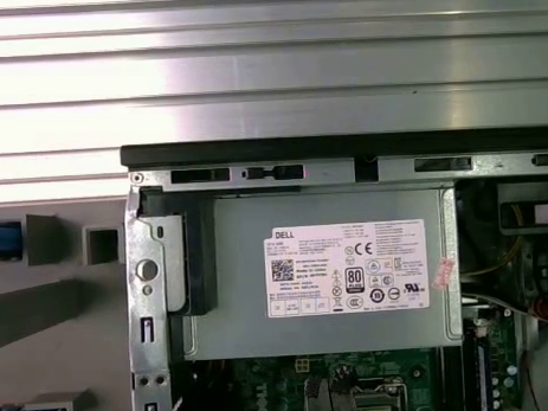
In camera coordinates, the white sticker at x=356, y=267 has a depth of 22 centimeters.
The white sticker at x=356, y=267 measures 4 centimeters across.
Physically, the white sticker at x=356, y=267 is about 8 centimeters in length.
